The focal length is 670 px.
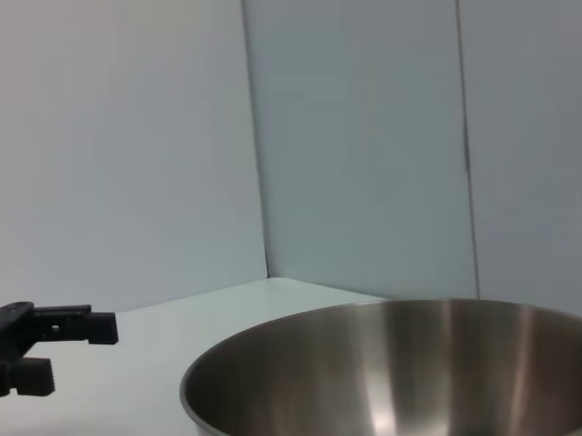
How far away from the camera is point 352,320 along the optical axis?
452 mm

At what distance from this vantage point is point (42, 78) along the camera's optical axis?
838 millimetres

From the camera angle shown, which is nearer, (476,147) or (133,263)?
(476,147)

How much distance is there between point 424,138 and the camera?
28.97 inches

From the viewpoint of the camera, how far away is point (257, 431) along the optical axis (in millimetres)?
400

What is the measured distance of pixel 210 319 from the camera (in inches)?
32.72

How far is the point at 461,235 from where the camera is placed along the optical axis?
2.350ft

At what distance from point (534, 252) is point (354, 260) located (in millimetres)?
270

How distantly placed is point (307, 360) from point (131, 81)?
23.05 inches

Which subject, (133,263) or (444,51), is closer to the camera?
(444,51)

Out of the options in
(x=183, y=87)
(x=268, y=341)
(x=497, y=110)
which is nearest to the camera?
(x=268, y=341)

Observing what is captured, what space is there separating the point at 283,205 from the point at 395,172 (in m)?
0.248

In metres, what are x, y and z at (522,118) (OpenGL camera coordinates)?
(0.215, 0.092, -0.631)

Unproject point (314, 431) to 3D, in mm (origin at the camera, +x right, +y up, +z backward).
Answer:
(15, -134, -420)

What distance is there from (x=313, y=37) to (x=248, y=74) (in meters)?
0.167

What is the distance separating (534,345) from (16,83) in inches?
26.96

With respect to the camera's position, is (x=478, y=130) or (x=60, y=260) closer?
(x=478, y=130)

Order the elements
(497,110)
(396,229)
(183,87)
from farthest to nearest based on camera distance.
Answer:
(183,87), (396,229), (497,110)

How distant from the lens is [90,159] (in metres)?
0.880

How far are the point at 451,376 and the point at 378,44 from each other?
1.495 ft

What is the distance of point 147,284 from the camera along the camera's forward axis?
36.92 inches

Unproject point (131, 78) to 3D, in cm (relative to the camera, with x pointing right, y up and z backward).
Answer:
(-21.5, 18.8, -90.1)

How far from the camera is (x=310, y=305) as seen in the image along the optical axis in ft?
2.752
